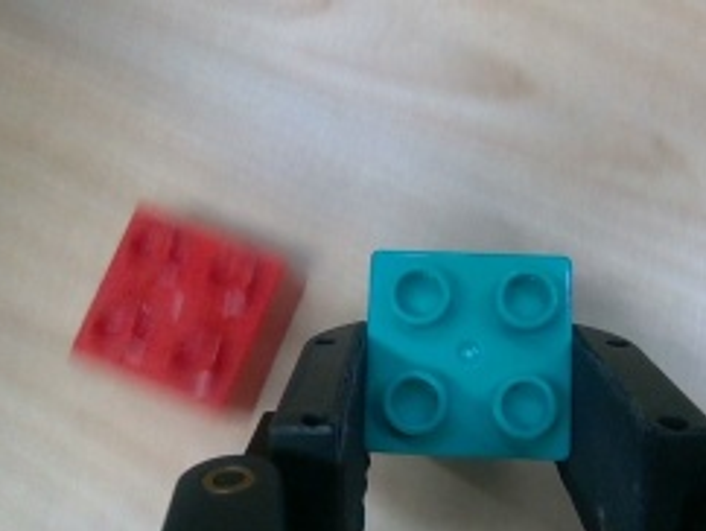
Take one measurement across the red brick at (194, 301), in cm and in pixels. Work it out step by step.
Physical size ≈ 3.1 cm
Endpoints: (159, 386), (225, 230)
Size in the image = √((225 − 159)² + (386 − 230)²) = 169 px
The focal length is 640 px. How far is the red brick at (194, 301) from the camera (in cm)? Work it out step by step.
Depth = focal length × physical size ÷ size in the image = 640 × 3.1 ÷ 169 = 11.7 cm
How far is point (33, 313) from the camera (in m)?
0.138
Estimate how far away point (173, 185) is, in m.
0.141
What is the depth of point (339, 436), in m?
0.075
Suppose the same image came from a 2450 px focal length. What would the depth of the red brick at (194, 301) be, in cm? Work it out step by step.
Depth = focal length × physical size ÷ size in the image = 2450 × 3.1 ÷ 169 = 44.9 cm
